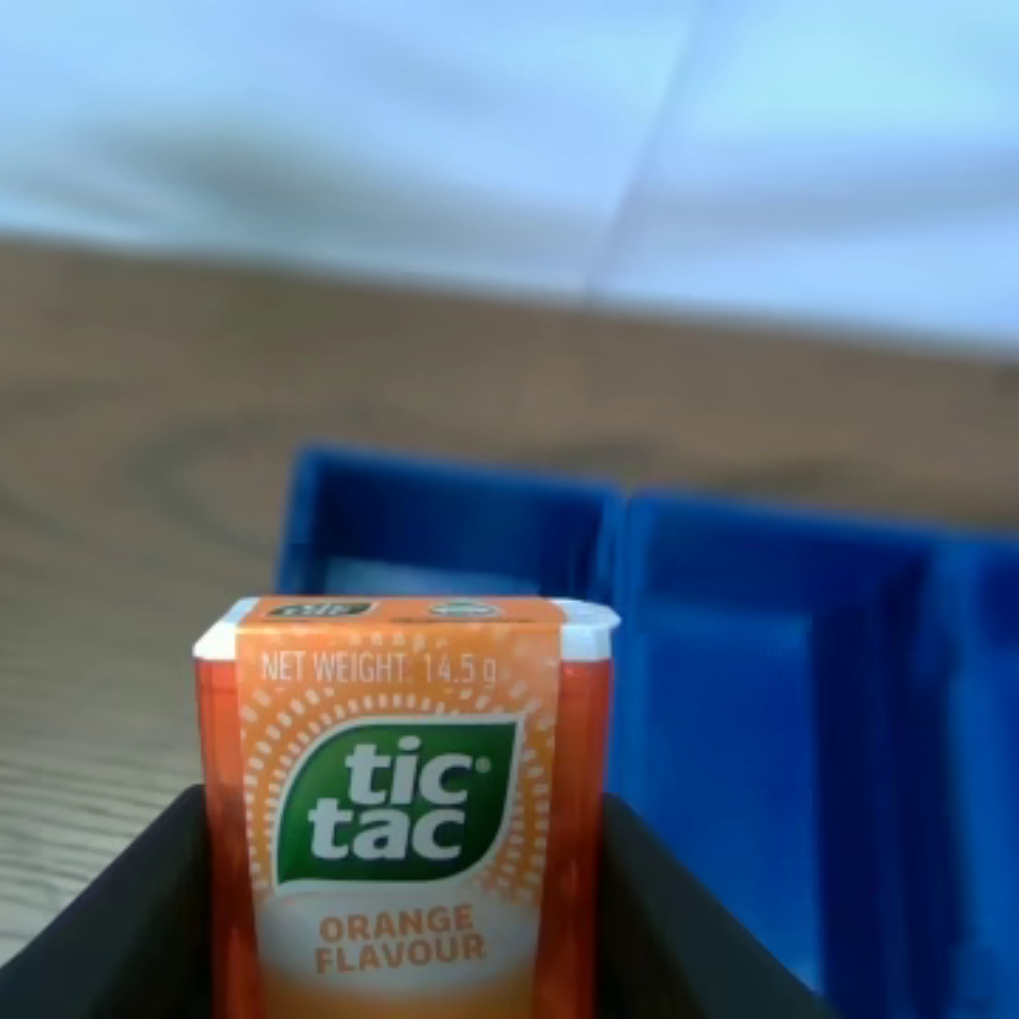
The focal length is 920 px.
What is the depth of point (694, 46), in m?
0.259
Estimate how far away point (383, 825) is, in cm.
7.6
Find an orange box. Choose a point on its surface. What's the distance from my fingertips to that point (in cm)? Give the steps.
Where the fingertips would meet: pixel (387, 851), depth: about 9.6 cm
Orange box: pixel (400, 711), depth: about 7.5 cm
Forward = object depth - fingertip depth = 7.5 - 9.6 = -2.1 cm
Right of the fingertips: about 0.1 cm
Down from the fingertips: about -1.9 cm
Straight-line distance = sqrt(forward^2 + right^2 + down^2) = sqrt((-2.1)^2 + 0.1^2 + (-1.9)^2) = 2.8 cm
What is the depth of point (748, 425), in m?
0.374
